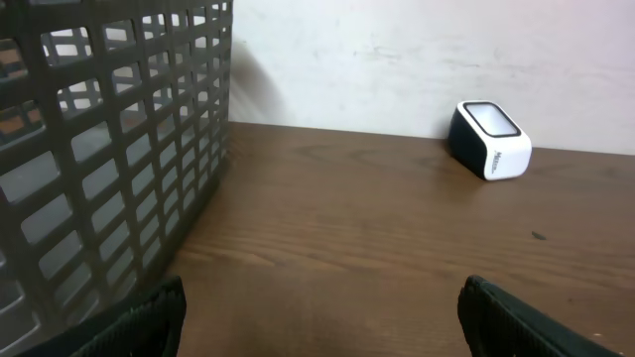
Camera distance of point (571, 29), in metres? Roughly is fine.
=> 0.52 metres from the camera.
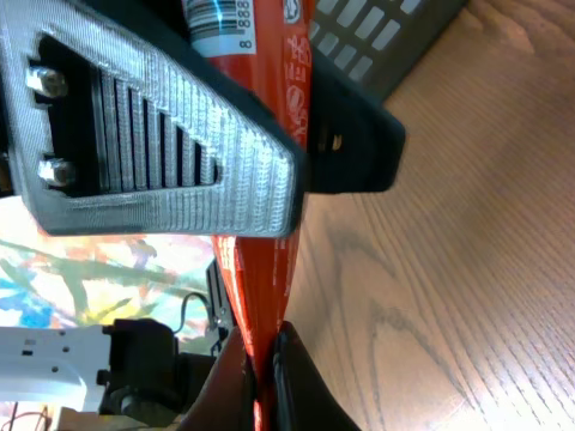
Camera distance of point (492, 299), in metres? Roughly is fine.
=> 0.26 metres from the camera.
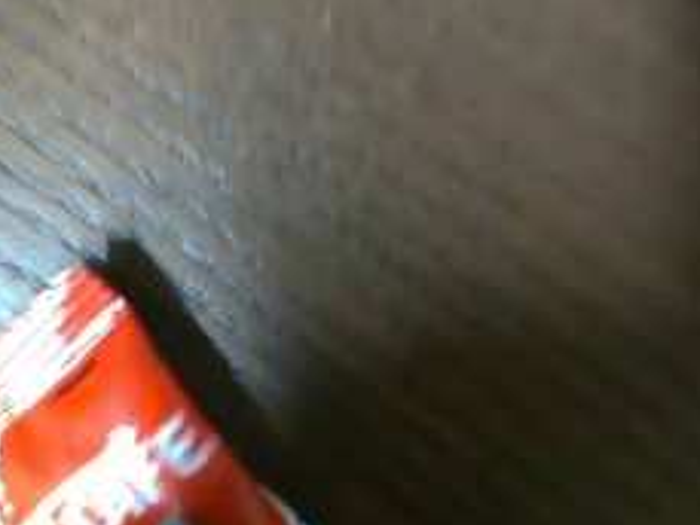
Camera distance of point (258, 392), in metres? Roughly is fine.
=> 0.10 metres from the camera.
